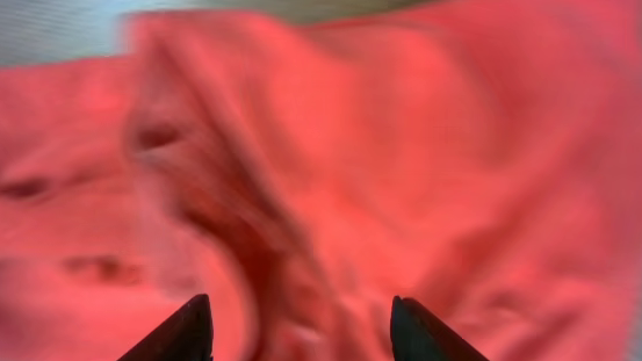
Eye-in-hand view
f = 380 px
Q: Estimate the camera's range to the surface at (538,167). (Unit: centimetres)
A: 15.0
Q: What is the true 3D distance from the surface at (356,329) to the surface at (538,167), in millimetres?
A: 103
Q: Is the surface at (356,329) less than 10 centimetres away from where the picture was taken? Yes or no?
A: No
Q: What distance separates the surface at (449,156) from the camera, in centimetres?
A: 15.3
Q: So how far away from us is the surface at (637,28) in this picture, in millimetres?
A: 136
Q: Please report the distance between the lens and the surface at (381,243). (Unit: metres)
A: 0.164
